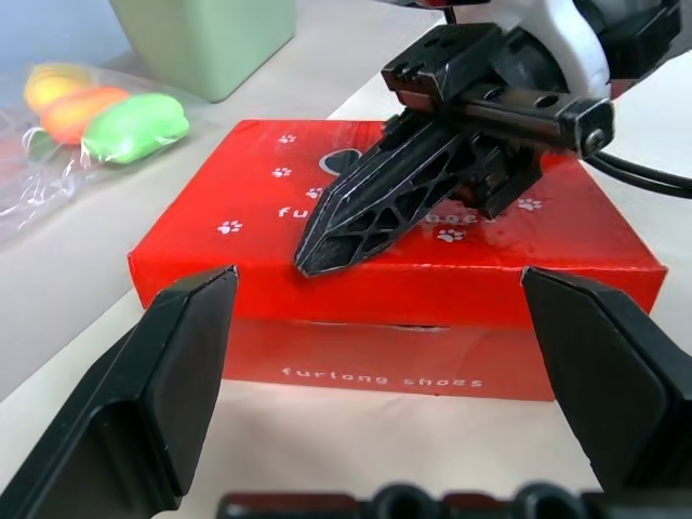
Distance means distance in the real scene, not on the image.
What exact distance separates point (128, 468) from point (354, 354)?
135mm

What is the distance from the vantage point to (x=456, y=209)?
0.173 metres

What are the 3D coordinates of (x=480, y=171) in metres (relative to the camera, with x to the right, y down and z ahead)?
(0.044, -0.030, 0.142)

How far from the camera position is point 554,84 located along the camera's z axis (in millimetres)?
133

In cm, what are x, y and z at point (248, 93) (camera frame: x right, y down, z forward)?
(-11.1, -18.8, 48.0)

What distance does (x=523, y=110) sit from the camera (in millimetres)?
112

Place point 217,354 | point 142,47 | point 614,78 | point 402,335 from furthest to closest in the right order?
point 142,47 > point 402,335 > point 614,78 > point 217,354

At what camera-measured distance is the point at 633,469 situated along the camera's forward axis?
6.5 centimetres

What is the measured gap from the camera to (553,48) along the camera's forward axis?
0.128 m

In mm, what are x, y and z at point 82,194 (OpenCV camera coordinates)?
(-223, -56, 359)

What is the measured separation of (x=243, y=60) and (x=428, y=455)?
18.07 inches

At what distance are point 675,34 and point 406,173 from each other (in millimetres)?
93

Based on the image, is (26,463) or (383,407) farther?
(383,407)

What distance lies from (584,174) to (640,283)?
7.2cm

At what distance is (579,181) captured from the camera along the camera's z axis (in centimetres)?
19.1

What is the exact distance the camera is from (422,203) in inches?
5.58

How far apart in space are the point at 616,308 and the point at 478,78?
8.7 cm

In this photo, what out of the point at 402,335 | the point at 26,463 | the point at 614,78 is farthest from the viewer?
the point at 402,335

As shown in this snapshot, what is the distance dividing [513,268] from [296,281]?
76 millimetres

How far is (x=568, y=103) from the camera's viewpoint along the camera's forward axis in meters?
0.104

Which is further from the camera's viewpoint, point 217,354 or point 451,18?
point 451,18

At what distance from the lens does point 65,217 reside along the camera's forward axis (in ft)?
1.116

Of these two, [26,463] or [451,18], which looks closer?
[26,463]
